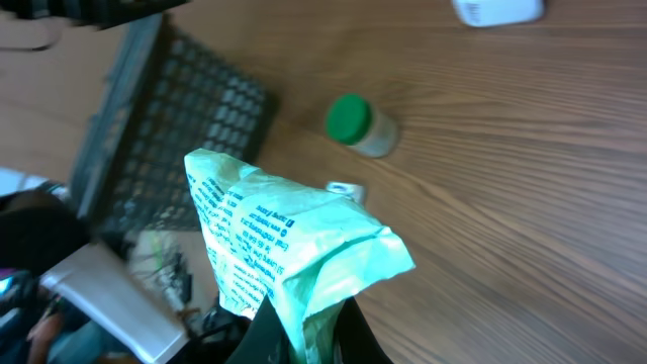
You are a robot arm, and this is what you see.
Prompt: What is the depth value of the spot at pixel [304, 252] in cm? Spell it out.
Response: seven centimetres

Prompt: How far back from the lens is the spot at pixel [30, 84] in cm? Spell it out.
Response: sixty-seven centimetres

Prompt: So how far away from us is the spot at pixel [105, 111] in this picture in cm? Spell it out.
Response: sixty-six centimetres

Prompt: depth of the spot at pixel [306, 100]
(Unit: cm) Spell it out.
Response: sixty-four centimetres

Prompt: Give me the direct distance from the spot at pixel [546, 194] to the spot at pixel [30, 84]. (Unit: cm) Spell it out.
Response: ninety-two centimetres

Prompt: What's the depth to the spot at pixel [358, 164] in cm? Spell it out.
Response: fifty-one centimetres

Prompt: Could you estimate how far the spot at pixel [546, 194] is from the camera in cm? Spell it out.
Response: thirty-two centimetres

